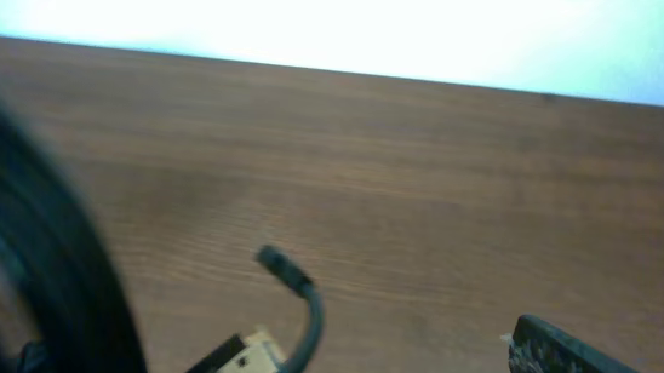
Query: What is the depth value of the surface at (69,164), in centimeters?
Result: 37.8
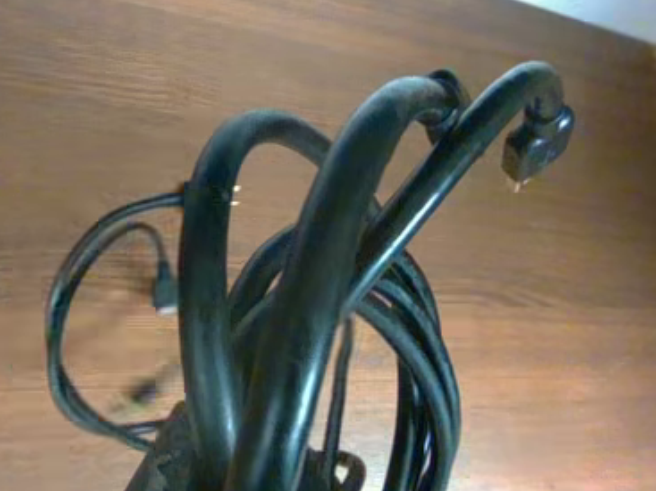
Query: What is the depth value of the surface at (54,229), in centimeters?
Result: 41.6
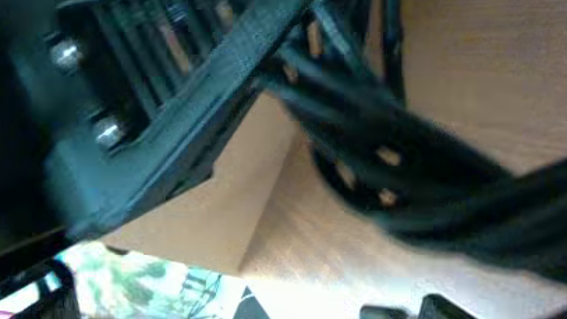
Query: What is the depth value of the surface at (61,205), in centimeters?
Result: 10.4
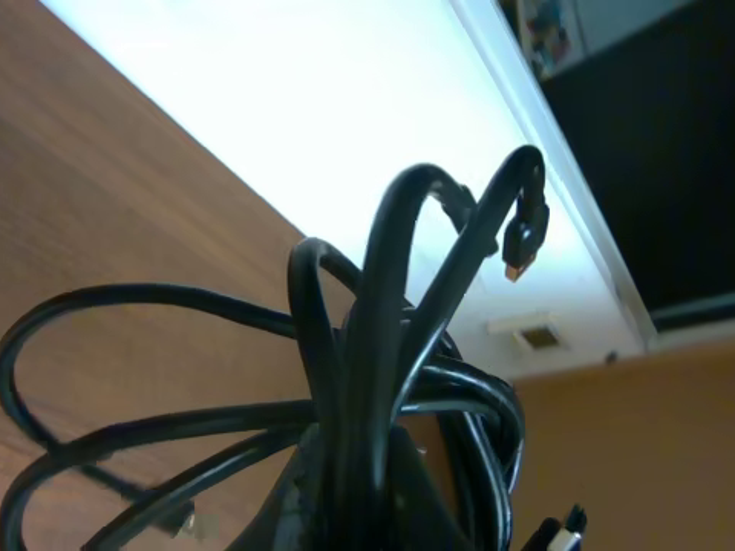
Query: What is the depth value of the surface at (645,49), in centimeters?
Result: 68.7
